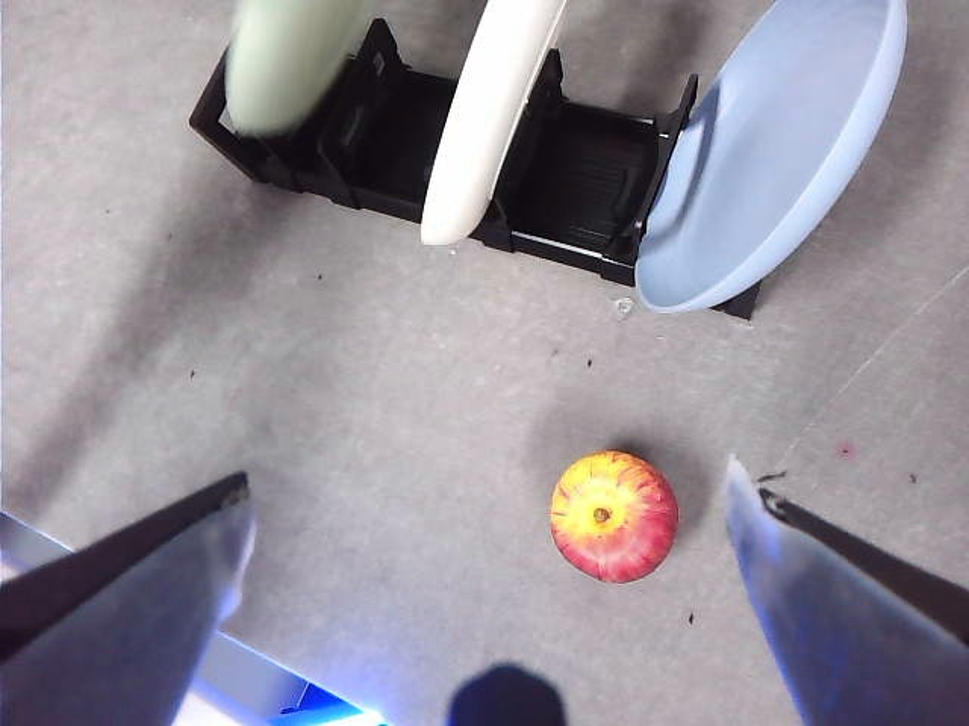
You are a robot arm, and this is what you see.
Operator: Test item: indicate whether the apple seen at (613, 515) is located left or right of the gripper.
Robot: Right, no doubt.
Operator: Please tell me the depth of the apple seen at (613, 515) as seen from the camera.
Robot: About 36.3 centimetres.
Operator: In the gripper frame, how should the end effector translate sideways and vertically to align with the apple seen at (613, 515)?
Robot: Move 6.3 centimetres to the right and 13.5 centimetres down.
